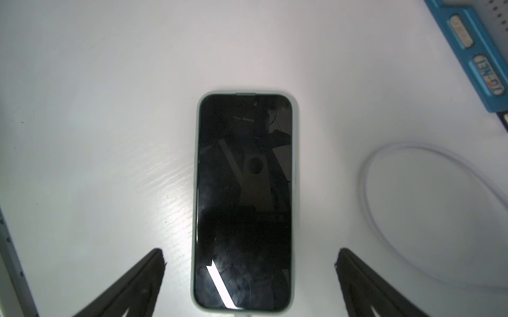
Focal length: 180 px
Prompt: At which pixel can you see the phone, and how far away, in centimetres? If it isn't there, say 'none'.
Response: (245, 202), 12.9 cm

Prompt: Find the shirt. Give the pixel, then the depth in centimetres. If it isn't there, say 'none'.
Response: none

